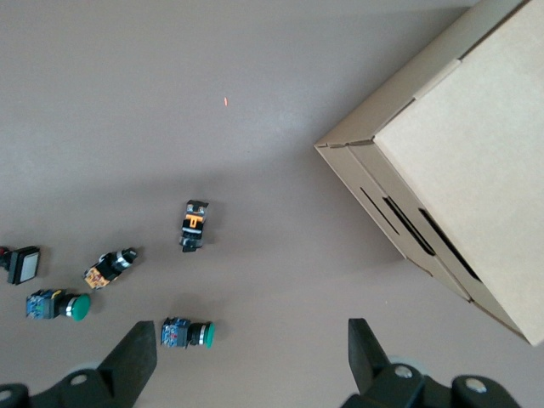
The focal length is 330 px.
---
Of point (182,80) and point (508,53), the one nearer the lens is point (508,53).
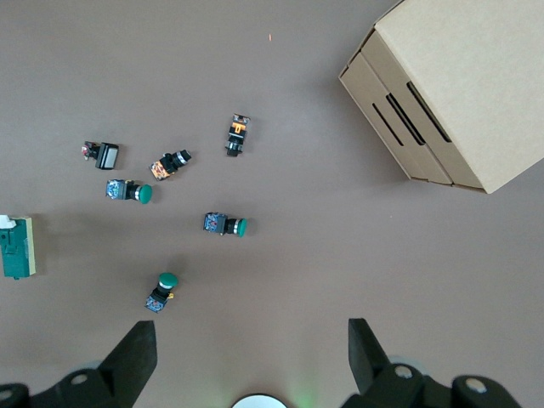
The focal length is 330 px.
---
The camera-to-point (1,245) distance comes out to 639 millimeters.
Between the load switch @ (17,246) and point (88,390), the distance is 712 millimeters.
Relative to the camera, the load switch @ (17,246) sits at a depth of 646 millimeters.
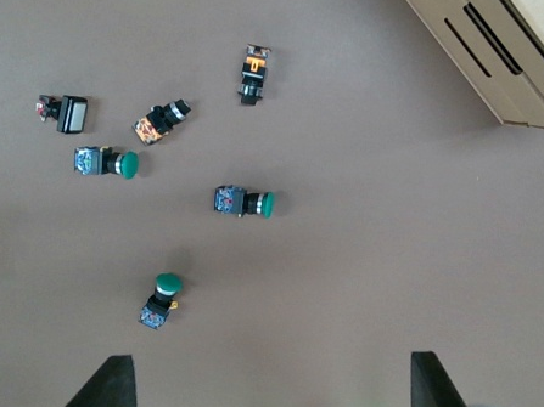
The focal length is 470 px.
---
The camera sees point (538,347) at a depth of 689 millimeters.
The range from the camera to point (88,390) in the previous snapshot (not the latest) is 98 millimeters.
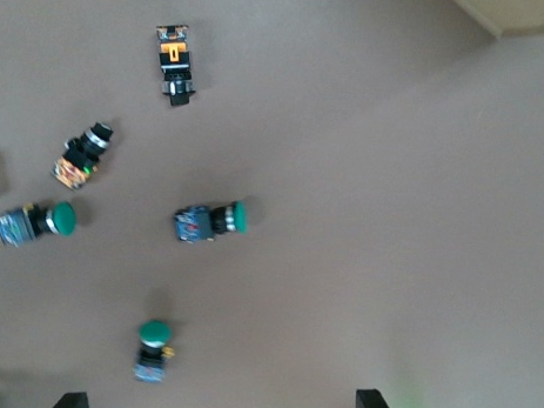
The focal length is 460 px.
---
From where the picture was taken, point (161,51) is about 453 millimeters away.
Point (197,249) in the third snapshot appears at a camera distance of 704 millimeters.
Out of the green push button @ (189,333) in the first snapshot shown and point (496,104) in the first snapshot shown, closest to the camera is point (496,104) in the first snapshot shown.
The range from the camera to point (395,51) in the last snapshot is 503 millimeters.
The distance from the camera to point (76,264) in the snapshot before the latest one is 727 millimeters.
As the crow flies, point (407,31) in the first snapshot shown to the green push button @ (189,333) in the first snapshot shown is 570 millimeters.
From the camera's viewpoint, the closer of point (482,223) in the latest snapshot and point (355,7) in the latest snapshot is point (355,7) in the latest snapshot.
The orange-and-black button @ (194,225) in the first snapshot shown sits 476 millimeters from the camera.
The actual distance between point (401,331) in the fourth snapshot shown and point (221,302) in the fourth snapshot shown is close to 248 millimeters.
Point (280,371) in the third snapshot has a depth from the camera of 735 millimeters.
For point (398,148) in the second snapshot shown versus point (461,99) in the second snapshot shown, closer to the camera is point (461,99) in the second snapshot shown.
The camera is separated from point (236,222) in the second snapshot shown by 640 millimeters.
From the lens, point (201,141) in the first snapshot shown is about 490 millimeters away.
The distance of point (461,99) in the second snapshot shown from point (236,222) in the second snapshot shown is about 420 millimeters.
